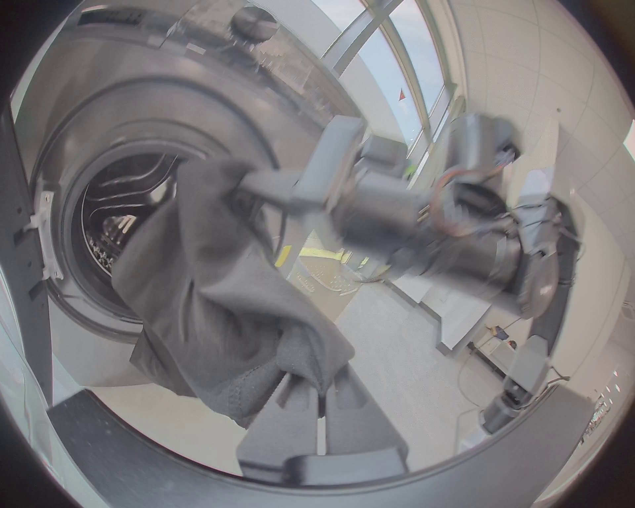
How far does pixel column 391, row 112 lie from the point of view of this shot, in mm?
That's 1137 mm.
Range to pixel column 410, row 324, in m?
It's roughly 1.60 m from the lens.
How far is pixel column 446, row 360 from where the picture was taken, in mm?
About 1227 mm from the camera.
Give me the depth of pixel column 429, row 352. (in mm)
It's 1236 mm away.
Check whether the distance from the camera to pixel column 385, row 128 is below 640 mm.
No
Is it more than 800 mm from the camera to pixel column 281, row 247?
No
